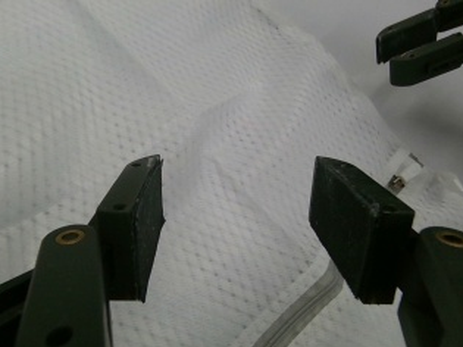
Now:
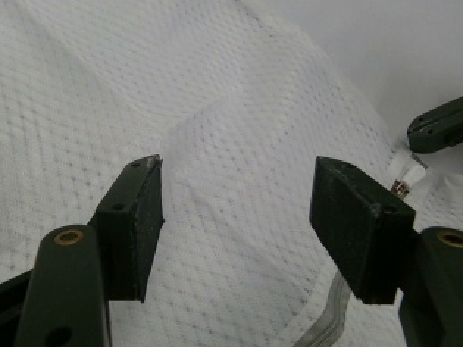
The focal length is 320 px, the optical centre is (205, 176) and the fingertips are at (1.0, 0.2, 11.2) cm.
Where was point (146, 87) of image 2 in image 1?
[181, 78]
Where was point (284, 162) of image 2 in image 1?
[296, 148]
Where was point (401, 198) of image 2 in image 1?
[398, 193]
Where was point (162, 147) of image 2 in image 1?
[195, 126]
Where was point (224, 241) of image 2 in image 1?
[242, 209]
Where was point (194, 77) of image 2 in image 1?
[222, 73]
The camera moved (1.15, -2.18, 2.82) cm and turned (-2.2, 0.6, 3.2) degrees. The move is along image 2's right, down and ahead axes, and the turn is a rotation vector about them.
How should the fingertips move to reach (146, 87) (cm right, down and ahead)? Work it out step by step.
In image 1: (181, 78)
Lens distortion: small
Without the rotation = (181, 78) rotated by (2.2, -0.6, -3.2) degrees = (171, 66)
Shift in x = 171 - 146 = 25 px
Pixels from centre = 171 - 205 = -34 px
Depth = (focal length * move right - pixels from centre * move ahead) / shift = (320 * 1.15 - (-34) * 2.82) / 25 = (368 - (-95.88)) / 25 = 463.88 / 25 = 18.6 cm
Right of the camera = (x - centre x) * depth / focal length = (146 - 205) * 18.6 / 320 = -3.4 cm
Down from the camera = (y - centre y) * depth / focal length = (87 - 176) * 18.6 / 320 = -5.2 cm
Offset = (right, down, depth) - fingertips = (-3.4, -5.2, 18.6) - (1.0, 0.2, 11.2) = (-4.4, -5.4, 7.4) cm
Between the fingers? no
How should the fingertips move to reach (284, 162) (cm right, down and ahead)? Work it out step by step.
In image 1: (296, 148)
Lens distortion: small
Without the rotation = (296, 148) rotated by (2.2, -0.6, -3.2) degrees = (291, 131)
Shift in y = 131 - 162 = -31 px
Pixels from centre = 131 - 176 = -45 px
Depth = (focal length * move down - pixels from centre * move ahead) / shift = (320 * (-2.18) - (-45) * 2.82) / (-31) = (-697.6 - (-126.9)) / (-31) = -570.7 / (-31) = 18.4 cm
Right of the camera = (x - centre x) * depth / focal length = (284 - 205) * 18.4 / 320 = 4.5 cm
Down from the camera = (y - centre y) * depth / focal length = (162 - 176) * 18.4 / 320 = -0.8 cm
Offset = (right, down, depth) - fingertips = (4.5, -0.8, 18.4) - (1.0, 0.2, 11.2) = (3.5, -1.0, 7.2) cm
Between the fingers? no
